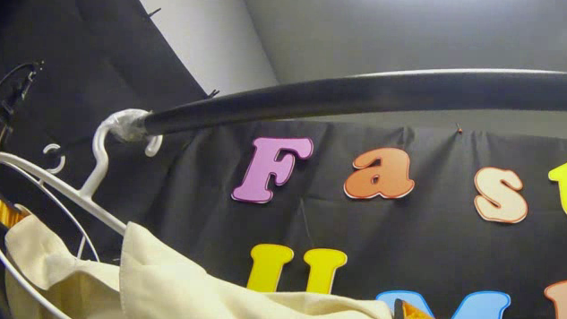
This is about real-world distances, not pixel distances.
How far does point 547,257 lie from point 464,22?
5.228 ft

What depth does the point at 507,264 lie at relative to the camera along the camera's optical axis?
51.1 centimetres

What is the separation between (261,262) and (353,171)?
44.8cm

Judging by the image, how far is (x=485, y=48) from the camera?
4.532ft

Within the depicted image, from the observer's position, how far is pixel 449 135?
914 mm

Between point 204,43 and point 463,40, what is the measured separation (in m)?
1.763

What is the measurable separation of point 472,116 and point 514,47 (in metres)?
0.758

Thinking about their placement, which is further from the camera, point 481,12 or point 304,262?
point 481,12

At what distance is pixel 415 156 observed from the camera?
2.927ft

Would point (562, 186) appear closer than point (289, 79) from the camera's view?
Yes

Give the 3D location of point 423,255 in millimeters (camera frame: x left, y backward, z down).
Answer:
(-344, -631, 285)

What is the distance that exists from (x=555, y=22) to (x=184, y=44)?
7.773 feet

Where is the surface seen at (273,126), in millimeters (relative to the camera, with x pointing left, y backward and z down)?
(48, -1252, -159)

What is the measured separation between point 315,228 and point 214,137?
0.695 metres

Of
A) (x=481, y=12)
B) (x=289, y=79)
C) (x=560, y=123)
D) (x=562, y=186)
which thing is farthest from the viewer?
(x=289, y=79)

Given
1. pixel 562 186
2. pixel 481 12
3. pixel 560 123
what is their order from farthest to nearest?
pixel 560 123 → pixel 481 12 → pixel 562 186

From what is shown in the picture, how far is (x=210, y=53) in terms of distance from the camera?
1945 mm

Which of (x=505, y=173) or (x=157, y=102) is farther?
(x=157, y=102)

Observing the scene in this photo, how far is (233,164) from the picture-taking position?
3.757 feet

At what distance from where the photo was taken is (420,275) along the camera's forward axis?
23.43 inches

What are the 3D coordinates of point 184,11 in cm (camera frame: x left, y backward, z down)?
(79.0, -163.4, -110.3)

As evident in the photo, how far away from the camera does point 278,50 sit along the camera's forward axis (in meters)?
2.223

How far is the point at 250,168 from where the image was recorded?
43.38 inches
